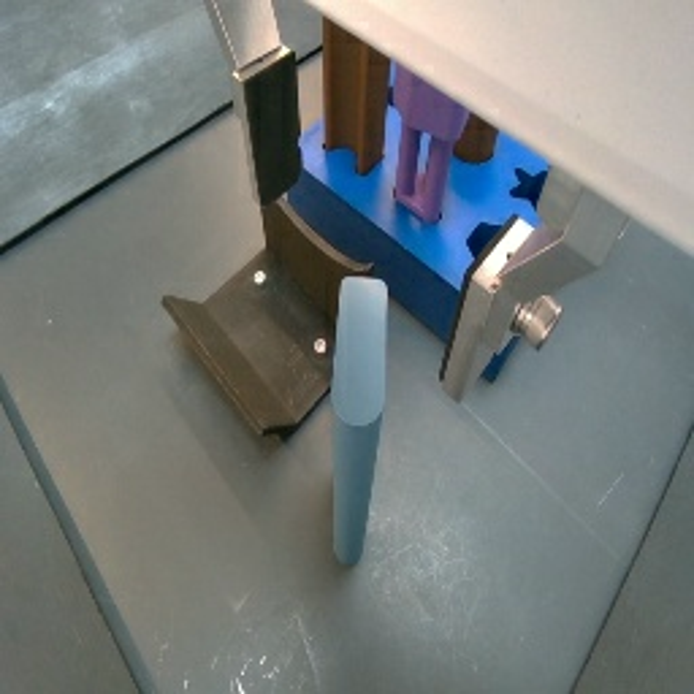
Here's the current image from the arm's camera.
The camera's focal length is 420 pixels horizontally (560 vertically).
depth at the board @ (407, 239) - 13.0 inches
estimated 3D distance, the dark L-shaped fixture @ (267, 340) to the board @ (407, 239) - 5.0 inches
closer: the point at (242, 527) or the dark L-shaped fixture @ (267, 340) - The point at (242, 527)
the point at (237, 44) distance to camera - 5.4 inches
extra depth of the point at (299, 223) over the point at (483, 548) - 1.8 inches
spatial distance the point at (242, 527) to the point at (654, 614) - 9.9 inches
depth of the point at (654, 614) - 9.5 inches
